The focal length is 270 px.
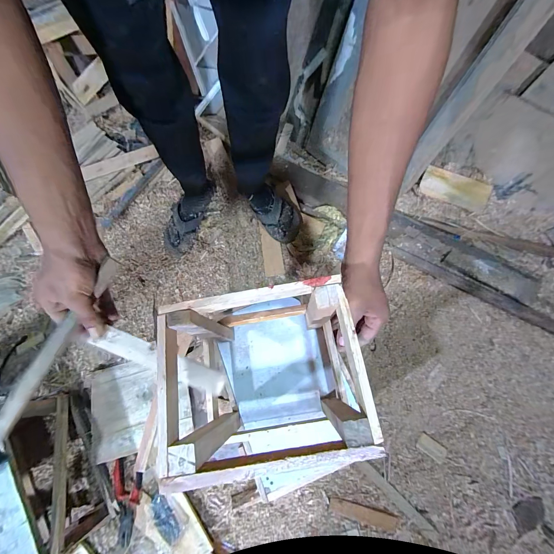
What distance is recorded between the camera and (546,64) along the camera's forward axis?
76.0 centimetres

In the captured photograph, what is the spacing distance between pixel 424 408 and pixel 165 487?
27.29 inches

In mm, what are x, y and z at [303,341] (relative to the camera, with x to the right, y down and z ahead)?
(45, 110, 463)

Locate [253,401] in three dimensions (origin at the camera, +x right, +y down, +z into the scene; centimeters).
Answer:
(-3.7, 20.1, 43.8)

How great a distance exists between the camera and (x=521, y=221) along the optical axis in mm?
812

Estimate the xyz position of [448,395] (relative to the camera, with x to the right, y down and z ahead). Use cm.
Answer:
(44.9, 30.9, 71.0)

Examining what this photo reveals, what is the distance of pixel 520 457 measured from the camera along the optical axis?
639mm

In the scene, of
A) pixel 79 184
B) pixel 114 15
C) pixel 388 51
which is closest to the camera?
pixel 388 51

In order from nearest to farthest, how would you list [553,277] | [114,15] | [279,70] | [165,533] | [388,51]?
[388,51]
[114,15]
[279,70]
[165,533]
[553,277]

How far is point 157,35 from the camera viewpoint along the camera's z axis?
436 millimetres

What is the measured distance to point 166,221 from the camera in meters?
0.883

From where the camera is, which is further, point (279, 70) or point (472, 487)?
point (472, 487)

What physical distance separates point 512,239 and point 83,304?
3.465 feet

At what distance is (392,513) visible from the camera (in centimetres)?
62.5

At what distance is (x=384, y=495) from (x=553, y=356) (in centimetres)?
55.6

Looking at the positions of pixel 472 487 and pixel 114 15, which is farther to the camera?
pixel 472 487

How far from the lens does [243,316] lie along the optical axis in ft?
1.391

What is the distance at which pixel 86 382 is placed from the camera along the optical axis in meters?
0.712

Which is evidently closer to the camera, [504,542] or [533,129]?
[504,542]

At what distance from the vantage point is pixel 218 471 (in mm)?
239

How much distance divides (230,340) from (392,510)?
0.572 meters

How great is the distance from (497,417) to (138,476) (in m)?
0.878

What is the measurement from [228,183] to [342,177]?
0.380 m
